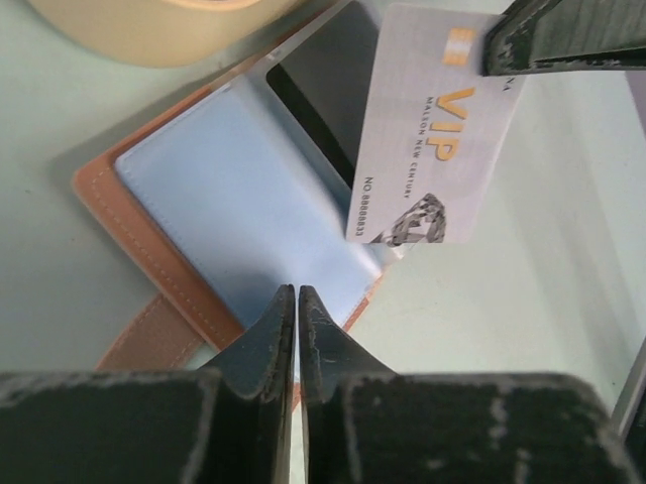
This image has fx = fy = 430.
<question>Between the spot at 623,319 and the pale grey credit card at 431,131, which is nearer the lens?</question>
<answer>The pale grey credit card at 431,131.</answer>
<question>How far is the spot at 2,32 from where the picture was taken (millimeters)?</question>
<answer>115 mm.</answer>
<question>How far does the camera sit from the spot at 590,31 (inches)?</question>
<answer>5.3 in.</answer>
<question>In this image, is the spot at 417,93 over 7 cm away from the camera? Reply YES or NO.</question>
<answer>YES.</answer>
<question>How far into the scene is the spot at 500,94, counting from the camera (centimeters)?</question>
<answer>15.1 cm.</answer>
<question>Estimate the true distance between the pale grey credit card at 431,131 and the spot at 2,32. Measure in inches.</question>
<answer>5.3 in.</answer>
